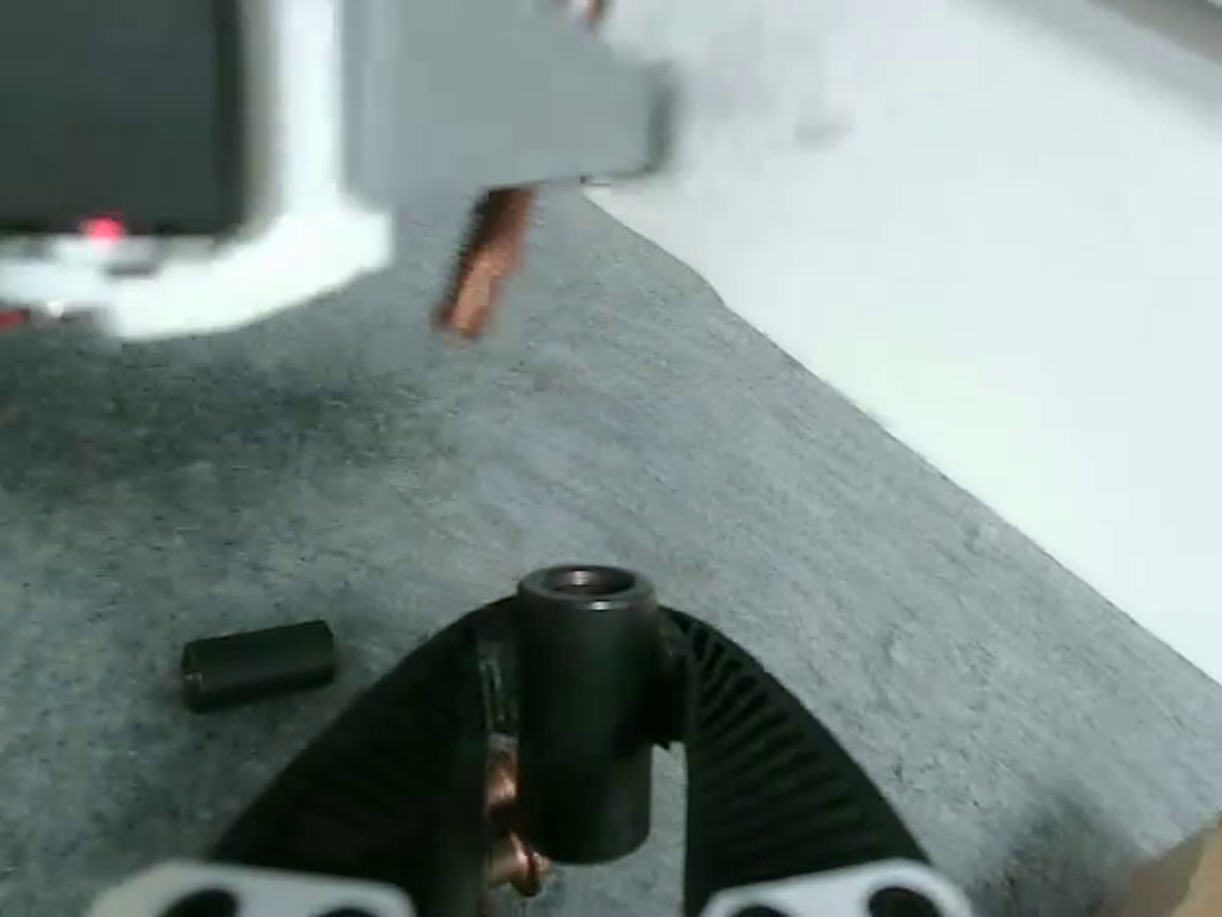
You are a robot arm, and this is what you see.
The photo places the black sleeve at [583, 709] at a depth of 10.9 centimetres.
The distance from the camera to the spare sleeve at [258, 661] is 21.1 centimetres.
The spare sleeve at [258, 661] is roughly 1.6 centimetres across.
